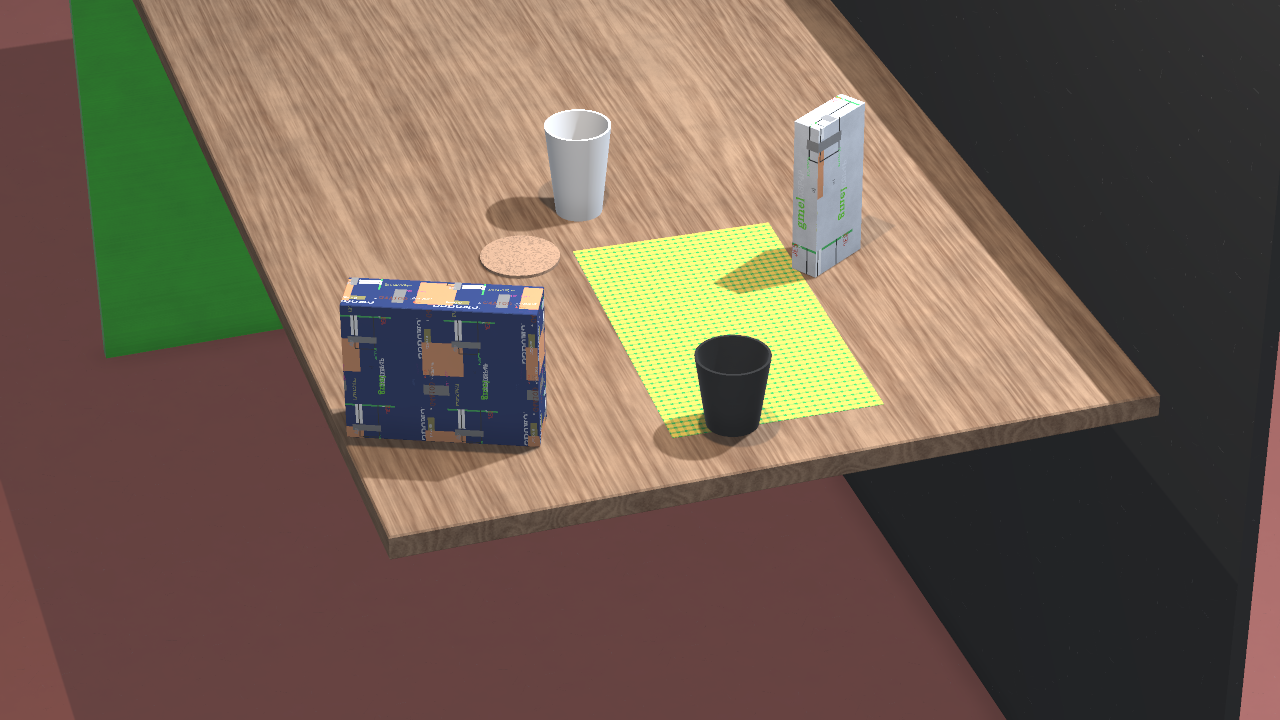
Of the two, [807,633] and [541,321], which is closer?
[541,321]

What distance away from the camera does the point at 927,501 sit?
16.631 ft

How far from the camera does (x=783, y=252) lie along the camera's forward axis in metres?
4.190

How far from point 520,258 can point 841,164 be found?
39.1 cm

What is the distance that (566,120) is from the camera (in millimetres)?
4252

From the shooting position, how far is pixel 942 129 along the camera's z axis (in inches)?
187.40

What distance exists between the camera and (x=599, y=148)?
13.790 ft

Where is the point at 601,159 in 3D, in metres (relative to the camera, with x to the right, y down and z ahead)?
(-0.045, -0.236, 4.217)

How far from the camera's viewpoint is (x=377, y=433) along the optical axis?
3.854m

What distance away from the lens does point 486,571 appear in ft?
17.100

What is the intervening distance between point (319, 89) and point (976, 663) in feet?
4.074

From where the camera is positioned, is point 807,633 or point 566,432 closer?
point 566,432

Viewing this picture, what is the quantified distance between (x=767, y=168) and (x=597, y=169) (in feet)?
0.821

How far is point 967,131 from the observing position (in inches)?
183.96

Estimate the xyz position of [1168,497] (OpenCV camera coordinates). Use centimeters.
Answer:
(62.5, 16.2, 424.1)

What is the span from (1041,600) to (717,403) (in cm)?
101.4

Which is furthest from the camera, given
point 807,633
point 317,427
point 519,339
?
point 317,427
